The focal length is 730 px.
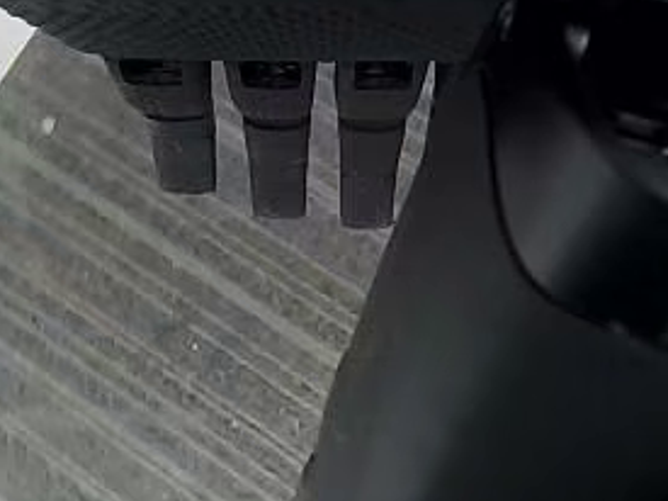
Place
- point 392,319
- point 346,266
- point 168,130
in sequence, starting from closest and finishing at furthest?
point 392,319 < point 168,130 < point 346,266

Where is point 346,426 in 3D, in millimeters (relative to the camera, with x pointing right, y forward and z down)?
(1, 90, 21)

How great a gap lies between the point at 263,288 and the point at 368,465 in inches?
20.25

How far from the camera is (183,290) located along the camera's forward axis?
0.601m

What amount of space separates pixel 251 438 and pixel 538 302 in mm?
558

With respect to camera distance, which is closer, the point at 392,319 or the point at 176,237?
the point at 392,319

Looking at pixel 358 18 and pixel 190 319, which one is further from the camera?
pixel 190 319

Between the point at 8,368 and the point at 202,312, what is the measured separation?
16.4cm

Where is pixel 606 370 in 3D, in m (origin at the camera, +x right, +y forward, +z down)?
(0.023, 0.063, 0.010)

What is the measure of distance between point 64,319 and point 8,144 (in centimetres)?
15.5

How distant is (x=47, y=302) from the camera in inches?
24.03

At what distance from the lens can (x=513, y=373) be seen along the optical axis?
0.218 ft

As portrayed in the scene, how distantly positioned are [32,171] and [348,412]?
58.9 cm

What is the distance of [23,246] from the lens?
0.613m

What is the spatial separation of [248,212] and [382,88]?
0.499 meters

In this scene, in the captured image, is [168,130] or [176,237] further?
[176,237]

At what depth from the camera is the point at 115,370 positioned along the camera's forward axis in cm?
60.4

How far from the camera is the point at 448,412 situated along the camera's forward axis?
0.073 metres

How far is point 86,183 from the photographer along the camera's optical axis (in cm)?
60.9

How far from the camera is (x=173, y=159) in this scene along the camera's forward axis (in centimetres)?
15.1

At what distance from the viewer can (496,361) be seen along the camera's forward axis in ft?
0.220

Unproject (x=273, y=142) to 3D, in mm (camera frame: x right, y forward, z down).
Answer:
(-12, 147, -22)

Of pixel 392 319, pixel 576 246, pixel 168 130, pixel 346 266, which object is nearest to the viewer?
pixel 576 246
